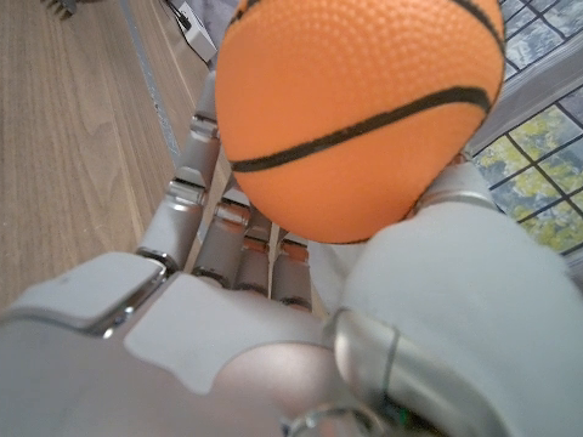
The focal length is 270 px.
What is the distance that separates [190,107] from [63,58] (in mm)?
224

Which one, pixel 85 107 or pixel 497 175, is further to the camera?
pixel 497 175

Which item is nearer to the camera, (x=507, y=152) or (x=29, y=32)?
(x=29, y=32)

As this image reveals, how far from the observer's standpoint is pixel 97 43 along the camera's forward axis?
1.028 ft

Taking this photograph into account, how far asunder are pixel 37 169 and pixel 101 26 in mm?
289

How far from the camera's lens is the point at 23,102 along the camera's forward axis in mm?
181

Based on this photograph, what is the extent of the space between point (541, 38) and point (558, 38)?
0.74 inches

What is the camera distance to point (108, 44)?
1.103 feet

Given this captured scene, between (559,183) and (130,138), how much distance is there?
0.524 metres

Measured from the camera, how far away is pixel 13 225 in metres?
0.135

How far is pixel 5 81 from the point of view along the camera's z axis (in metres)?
0.178

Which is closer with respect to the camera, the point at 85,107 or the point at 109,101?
the point at 85,107

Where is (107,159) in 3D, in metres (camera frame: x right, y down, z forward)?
(-0.156, -0.046, 0.222)

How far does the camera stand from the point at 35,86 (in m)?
0.199

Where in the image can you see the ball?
[352, 109]

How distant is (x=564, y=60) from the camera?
40.5 cm

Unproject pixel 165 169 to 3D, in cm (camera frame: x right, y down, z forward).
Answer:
(-13.8, -4.9, 29.0)

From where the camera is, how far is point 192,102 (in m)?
0.485
